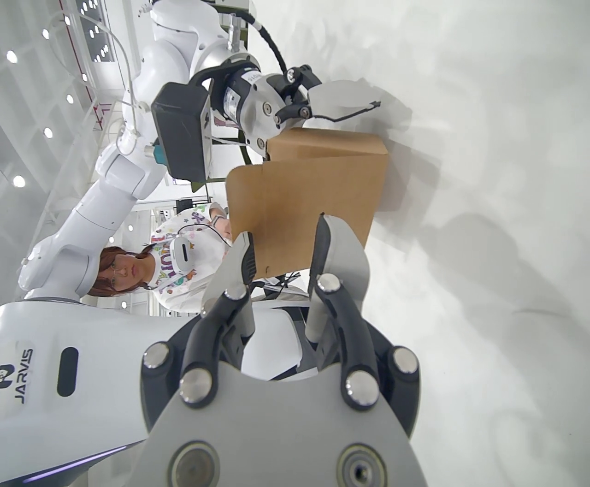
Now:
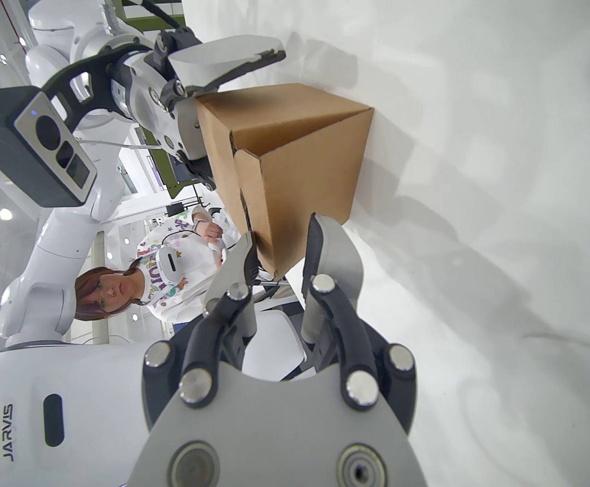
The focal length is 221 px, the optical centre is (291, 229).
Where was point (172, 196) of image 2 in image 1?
[193, 191]
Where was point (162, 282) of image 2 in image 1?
[172, 270]
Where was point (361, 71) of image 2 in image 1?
[413, 121]
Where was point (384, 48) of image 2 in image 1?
[433, 110]
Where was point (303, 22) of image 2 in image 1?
[373, 77]
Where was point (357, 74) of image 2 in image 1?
[410, 122]
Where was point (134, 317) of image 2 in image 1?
[123, 304]
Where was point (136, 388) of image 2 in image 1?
hidden
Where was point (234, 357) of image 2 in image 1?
on the gripper
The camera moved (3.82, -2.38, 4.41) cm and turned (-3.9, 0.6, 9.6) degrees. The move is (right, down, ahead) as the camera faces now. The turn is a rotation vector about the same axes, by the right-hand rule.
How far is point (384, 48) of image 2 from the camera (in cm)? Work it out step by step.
Same point in image 1: (433, 110)
Lens distortion: too large to triangulate
Depth by eye ≈ 9.5 cm
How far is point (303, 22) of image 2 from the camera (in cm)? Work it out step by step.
Same point in image 1: (373, 77)
Lens distortion: too large to triangulate
Depth by eye ≈ 13.3 cm
